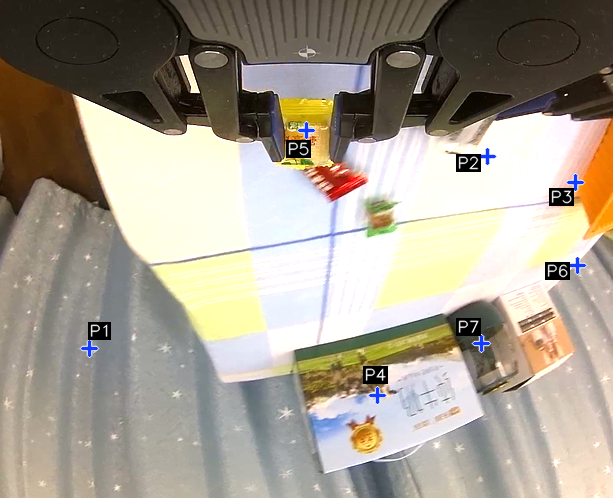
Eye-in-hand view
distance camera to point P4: 453 mm
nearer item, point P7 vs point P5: Point P5
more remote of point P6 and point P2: Point P6
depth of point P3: 327 mm
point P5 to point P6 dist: 1322 mm
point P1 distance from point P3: 1074 mm
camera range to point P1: 705 mm
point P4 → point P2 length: 366 mm
